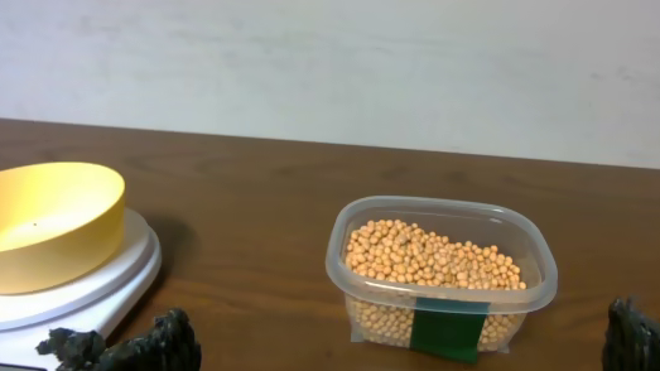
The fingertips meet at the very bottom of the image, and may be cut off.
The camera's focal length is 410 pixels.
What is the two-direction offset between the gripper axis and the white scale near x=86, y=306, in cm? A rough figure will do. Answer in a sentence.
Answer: The gripper should go 21 cm to the left and 11 cm down.
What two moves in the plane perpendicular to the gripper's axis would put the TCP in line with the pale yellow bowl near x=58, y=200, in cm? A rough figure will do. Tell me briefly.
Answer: Shift 27 cm to the left and 6 cm down.
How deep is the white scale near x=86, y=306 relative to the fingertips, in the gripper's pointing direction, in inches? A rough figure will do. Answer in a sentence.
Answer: Only counting the approach direction, the white scale near x=86, y=306 is forward of the fingertip plane by 6 in.
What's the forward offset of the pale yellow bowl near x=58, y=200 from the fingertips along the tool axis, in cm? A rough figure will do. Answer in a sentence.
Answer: Counting only the direction the gripper points, the pale yellow bowl near x=58, y=200 is ahead of the jaw tips by 23 cm.
